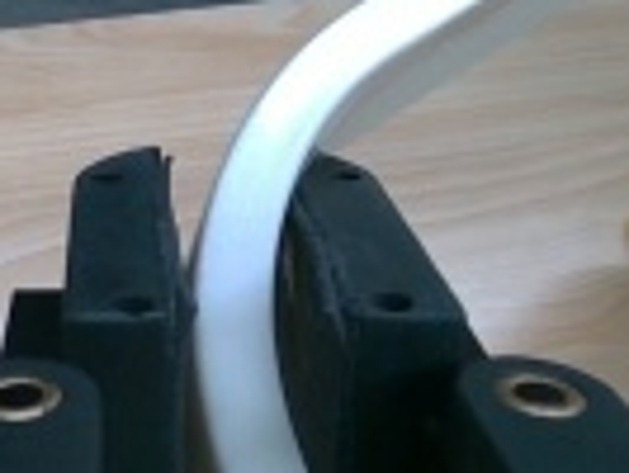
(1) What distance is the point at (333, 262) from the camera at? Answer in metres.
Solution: 0.088m
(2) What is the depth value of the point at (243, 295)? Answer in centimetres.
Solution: 9.1cm
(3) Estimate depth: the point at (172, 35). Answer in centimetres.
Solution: 43.1cm
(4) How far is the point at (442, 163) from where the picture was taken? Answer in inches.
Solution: 17.0in
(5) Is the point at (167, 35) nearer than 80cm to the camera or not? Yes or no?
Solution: Yes
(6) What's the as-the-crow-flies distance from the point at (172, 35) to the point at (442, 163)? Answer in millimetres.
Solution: 123mm
